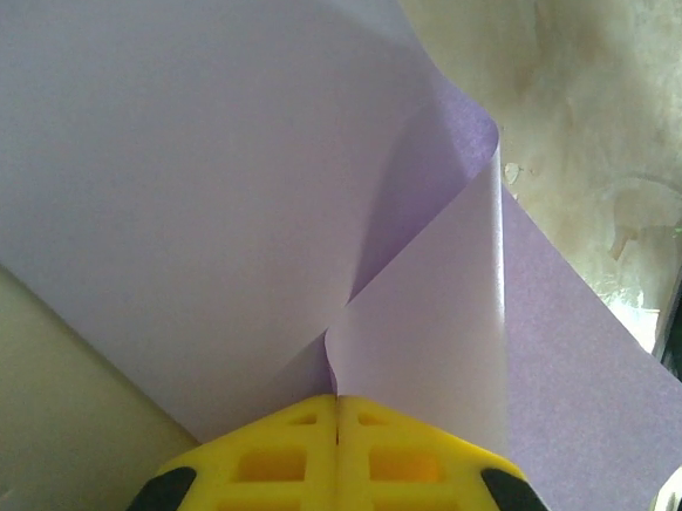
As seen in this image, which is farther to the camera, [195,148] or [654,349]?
[654,349]

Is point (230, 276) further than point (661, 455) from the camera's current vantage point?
No

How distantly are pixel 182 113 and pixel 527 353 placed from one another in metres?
0.11

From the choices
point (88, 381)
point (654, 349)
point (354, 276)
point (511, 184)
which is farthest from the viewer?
point (654, 349)

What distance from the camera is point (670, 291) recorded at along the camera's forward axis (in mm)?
257

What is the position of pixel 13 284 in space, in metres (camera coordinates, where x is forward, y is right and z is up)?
(0.061, -0.045, -0.004)

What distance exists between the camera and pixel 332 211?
0.10 m

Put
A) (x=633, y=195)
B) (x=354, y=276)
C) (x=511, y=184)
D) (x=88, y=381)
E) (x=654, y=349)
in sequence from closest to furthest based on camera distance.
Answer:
(x=88, y=381)
(x=354, y=276)
(x=511, y=184)
(x=633, y=195)
(x=654, y=349)

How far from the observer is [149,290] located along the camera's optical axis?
0.07m

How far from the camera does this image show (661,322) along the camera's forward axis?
0.25m

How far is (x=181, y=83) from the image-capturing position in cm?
7.6

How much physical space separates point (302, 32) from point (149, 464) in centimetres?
8.4

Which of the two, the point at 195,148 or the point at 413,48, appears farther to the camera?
the point at 413,48

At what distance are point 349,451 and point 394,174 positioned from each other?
0.07 metres

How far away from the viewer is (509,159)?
144 millimetres

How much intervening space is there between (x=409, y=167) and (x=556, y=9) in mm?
104

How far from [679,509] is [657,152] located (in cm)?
18.7

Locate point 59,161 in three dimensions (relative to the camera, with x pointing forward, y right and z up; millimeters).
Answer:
(65, -40, 14)

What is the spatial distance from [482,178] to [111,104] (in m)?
0.10

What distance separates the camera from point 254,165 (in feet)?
0.28

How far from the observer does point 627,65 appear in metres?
0.21

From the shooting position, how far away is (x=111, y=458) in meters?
0.07

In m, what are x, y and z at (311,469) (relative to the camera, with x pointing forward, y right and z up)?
(0.065, -0.004, -0.030)
